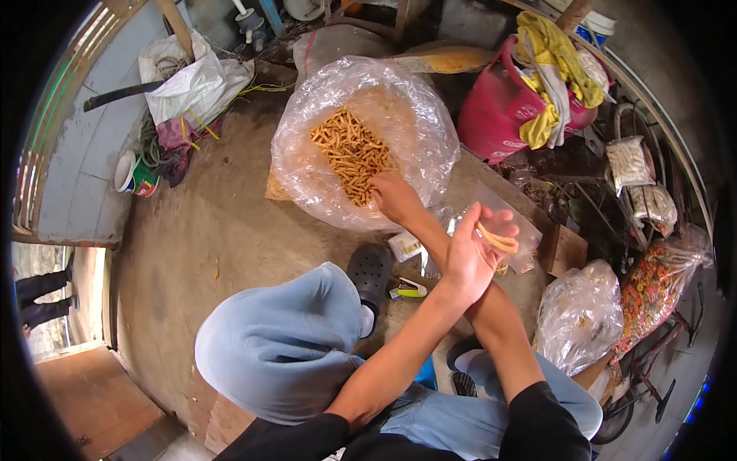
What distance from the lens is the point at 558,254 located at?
59.7cm

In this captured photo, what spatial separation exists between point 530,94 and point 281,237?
2.425ft

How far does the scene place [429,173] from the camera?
46.7 centimetres

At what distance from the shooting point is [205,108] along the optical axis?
62.8 centimetres

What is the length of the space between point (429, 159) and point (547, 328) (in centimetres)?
53.5

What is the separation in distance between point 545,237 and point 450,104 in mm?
553

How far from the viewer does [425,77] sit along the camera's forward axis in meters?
0.561

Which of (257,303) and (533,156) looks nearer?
(257,303)

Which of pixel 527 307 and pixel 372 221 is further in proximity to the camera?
pixel 527 307

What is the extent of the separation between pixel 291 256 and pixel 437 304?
1.704 ft

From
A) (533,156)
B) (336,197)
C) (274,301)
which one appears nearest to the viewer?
(274,301)

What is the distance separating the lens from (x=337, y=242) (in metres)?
0.675

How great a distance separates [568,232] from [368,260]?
0.683 m

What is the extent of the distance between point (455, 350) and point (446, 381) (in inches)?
4.84

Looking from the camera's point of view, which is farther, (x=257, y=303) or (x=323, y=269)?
(x=323, y=269)

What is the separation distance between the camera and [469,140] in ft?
2.146

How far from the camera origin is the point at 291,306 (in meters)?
0.330

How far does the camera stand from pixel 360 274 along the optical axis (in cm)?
61.2

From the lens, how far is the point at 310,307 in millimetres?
367

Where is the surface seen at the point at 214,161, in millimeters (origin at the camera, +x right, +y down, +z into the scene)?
(-590, -292, 700)

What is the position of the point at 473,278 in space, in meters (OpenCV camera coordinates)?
(0.127, 0.049, 0.273)

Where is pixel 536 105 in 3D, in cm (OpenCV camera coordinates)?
(31.2, -25.5, 31.1)

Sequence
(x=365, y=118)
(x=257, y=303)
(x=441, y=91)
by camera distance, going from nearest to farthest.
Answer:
1. (x=257, y=303)
2. (x=365, y=118)
3. (x=441, y=91)
